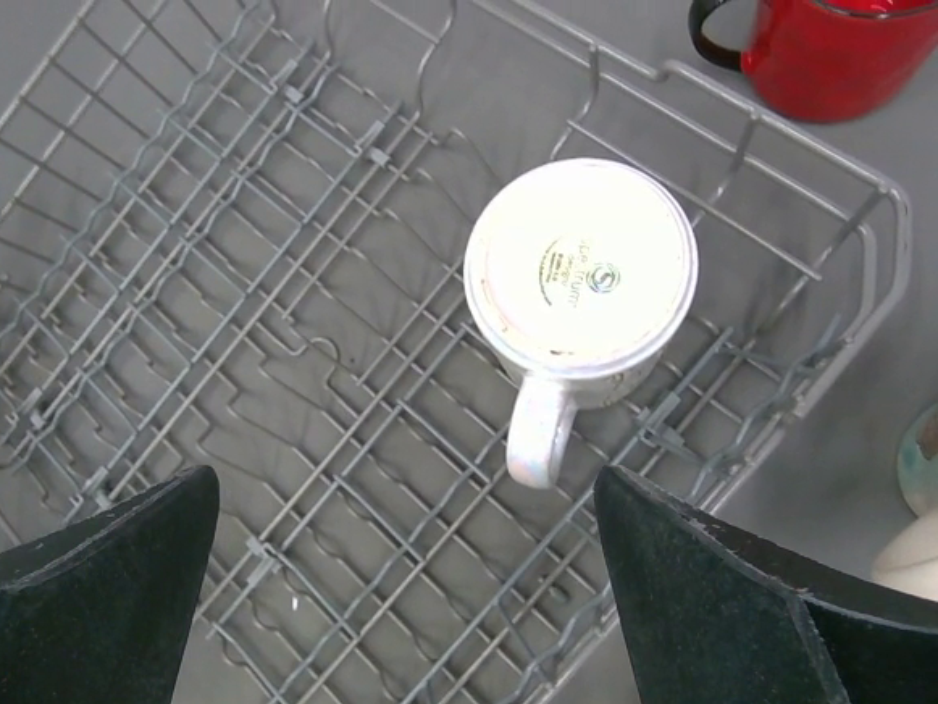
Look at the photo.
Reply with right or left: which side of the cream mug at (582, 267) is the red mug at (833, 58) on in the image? Right.
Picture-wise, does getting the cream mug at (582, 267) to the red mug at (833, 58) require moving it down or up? Up.
